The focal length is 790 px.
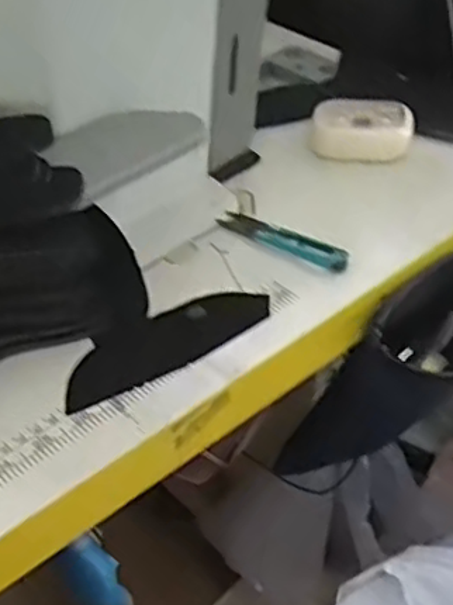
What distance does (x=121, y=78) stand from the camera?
19.75 inches

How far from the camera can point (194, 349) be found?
0.470m

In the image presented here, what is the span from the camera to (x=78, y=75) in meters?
0.472

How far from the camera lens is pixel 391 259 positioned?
523 mm

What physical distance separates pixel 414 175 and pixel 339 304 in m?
0.144

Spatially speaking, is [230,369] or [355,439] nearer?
[230,369]

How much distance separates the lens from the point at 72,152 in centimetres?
42.2

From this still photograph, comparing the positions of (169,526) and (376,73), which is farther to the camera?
(169,526)

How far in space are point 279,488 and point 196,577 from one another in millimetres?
514

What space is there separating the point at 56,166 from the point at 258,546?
66.2 centimetres

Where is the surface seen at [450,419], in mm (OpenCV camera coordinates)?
(303, 158, 1055)

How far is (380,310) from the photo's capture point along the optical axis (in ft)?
1.681

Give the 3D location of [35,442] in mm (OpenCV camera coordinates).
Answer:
(-104, 76, 422)

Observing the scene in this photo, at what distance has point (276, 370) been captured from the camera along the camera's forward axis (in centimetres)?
47.7

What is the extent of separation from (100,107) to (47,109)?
0.155 ft

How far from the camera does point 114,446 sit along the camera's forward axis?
0.418 metres

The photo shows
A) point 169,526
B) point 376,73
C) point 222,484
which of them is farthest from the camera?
point 169,526

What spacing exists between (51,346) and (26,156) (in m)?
0.117

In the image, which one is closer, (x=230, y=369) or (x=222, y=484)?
(x=230, y=369)

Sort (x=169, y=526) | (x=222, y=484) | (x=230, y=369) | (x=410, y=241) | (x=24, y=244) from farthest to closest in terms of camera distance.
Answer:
1. (x=169, y=526)
2. (x=222, y=484)
3. (x=410, y=241)
4. (x=230, y=369)
5. (x=24, y=244)

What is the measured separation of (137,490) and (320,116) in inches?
13.10

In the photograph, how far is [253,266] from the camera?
52.4cm

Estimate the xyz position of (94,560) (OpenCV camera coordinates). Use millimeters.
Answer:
(-105, 206, 612)
